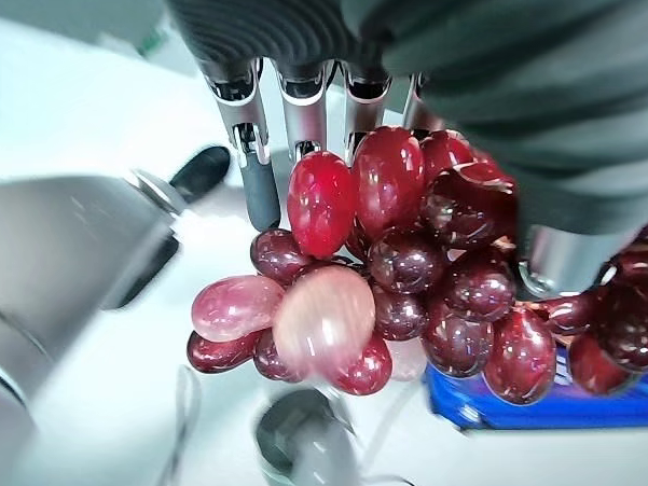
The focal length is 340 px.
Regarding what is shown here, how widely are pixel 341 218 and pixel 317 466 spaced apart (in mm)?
316

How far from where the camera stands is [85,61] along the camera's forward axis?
0.63 metres

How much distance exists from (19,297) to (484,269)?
194 millimetres

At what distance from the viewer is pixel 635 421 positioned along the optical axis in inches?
18.26

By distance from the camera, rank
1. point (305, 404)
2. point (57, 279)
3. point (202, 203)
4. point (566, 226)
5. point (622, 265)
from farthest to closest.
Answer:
point (202, 203) > point (305, 404) > point (57, 279) > point (622, 265) > point (566, 226)

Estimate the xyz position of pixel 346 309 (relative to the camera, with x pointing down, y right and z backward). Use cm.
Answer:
(2.0, 0.7, -9.9)

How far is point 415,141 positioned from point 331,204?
3.1 centimetres

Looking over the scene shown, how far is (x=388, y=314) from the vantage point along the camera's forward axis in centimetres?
10.2

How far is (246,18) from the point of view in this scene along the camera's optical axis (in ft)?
0.25

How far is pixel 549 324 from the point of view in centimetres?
10.4

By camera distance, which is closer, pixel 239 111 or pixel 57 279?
pixel 239 111

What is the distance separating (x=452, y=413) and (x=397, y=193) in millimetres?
397

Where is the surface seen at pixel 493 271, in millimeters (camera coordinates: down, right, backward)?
(8, 46, -92)

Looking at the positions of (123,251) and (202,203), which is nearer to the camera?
(123,251)

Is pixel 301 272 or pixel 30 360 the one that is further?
pixel 30 360

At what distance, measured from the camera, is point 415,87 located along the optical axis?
0.12 m

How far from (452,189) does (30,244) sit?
8.02 inches

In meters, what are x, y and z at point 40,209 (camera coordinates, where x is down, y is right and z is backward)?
(-0.019, -0.161, -0.195)

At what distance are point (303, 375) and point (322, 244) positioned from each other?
4.5 cm

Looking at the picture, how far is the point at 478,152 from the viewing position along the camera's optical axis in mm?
100

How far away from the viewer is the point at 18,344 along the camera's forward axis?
13.9 cm

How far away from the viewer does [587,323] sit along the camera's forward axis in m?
0.10

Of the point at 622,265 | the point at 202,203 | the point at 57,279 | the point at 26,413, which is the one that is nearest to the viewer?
the point at 622,265
